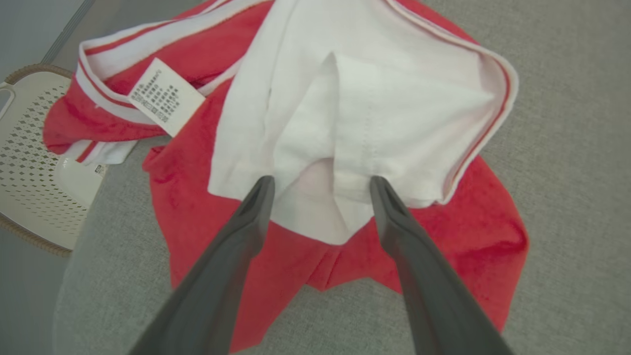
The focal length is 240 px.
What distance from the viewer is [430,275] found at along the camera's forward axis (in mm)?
65

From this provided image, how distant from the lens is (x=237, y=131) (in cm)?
10.6

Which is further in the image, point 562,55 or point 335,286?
point 562,55

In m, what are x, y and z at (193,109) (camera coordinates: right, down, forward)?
(-0.059, -0.029, 0.116)

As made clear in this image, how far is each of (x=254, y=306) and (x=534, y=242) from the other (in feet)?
0.530

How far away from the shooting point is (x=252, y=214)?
8.3 cm

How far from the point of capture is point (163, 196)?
0.126 m

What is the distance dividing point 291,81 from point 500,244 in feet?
0.436

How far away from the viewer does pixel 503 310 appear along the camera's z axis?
0.114 m

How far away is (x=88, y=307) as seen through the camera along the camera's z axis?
14.0cm

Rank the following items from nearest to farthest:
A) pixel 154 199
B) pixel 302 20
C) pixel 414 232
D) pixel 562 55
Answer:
pixel 414 232 < pixel 302 20 < pixel 154 199 < pixel 562 55

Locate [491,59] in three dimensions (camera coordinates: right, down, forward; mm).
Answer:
(81, -50, 107)

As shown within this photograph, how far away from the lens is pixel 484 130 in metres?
0.108

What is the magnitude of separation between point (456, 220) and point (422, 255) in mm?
70

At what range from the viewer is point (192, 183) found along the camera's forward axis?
0.400ft

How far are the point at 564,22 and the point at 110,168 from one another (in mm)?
342

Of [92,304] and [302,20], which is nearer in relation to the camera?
[302,20]
